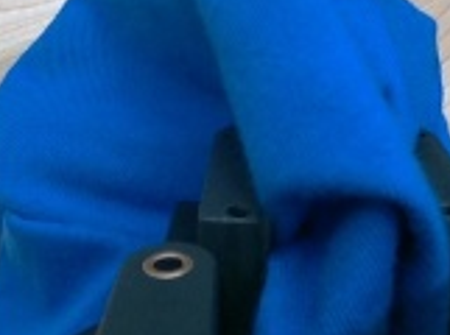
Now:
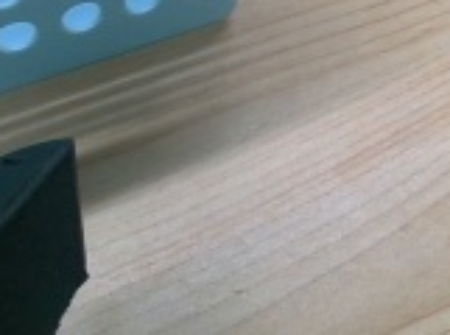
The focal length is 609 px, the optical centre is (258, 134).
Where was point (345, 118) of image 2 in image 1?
out of view
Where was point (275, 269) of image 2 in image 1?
out of view
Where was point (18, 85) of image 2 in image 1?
out of view
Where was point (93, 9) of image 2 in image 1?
out of view
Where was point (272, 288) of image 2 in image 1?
out of view
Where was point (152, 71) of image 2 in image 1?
out of view
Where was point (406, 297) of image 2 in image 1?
out of view
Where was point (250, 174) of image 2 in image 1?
out of view
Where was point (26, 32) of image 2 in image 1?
out of view
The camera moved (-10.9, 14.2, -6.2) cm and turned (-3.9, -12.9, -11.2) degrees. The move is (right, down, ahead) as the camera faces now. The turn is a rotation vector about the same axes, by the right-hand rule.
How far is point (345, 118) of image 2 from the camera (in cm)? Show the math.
Match in image 1: out of view, so can't triangulate
Estimated depth ~ 16.3 cm
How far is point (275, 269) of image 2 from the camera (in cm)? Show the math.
Match in image 1: out of view, so can't triangulate
Estimated depth ~ 14.0 cm
